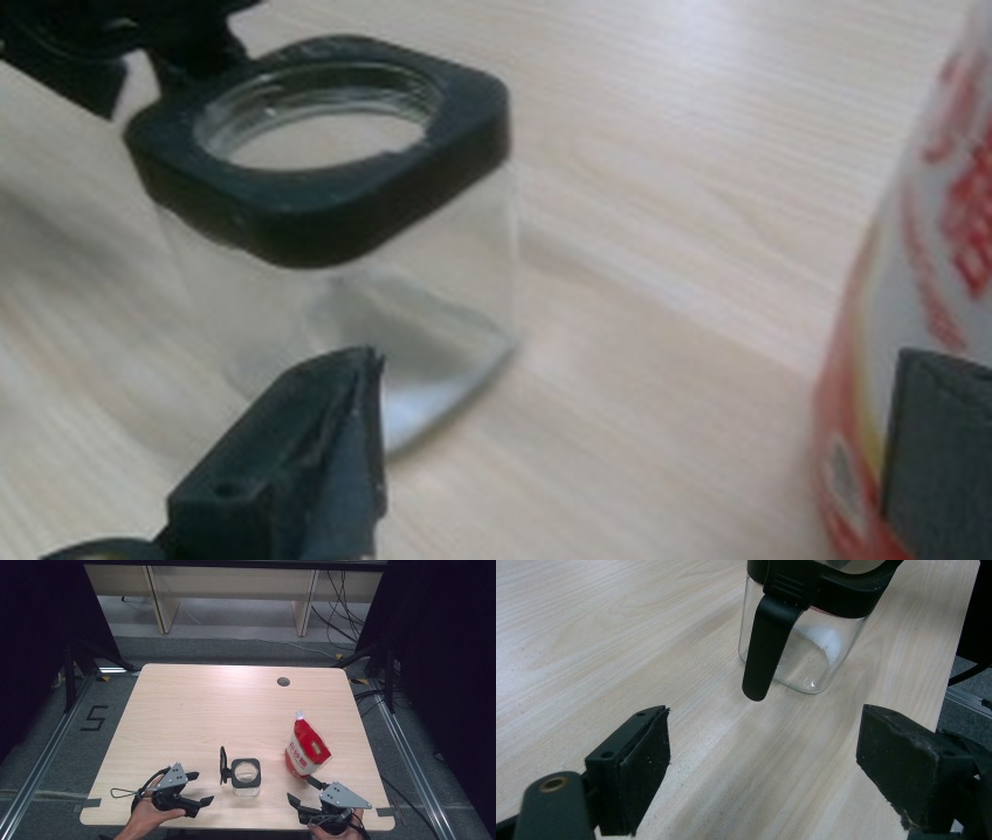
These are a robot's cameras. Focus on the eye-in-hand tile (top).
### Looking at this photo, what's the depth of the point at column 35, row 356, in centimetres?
Around 27.1 cm.

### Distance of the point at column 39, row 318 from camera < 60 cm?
Yes.

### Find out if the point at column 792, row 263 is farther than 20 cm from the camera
Yes.

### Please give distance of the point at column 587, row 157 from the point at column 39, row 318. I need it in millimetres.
Around 210 mm.

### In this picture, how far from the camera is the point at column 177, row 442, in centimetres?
Around 23.5 cm.

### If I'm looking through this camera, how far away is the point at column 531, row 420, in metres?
Around 0.228 m.

